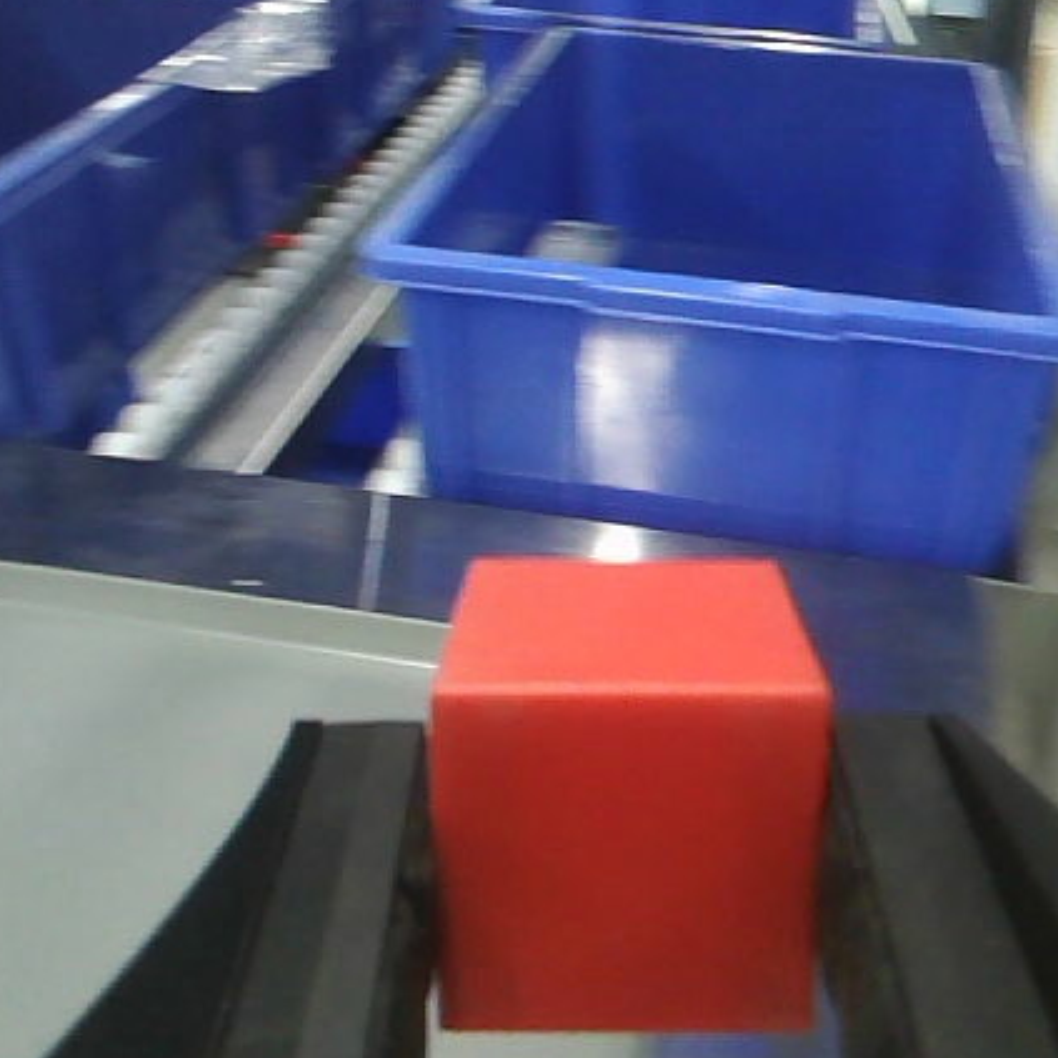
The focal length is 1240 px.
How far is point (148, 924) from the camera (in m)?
0.417
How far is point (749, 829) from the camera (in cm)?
11.1
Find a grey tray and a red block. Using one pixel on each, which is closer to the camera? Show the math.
Grey tray: at (48, 759), depth ≈ 47.9 cm
Red block: at (629, 784), depth ≈ 11.2 cm
Depths: 11.2 < 47.9
Closer: red block
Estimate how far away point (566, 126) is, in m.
0.943
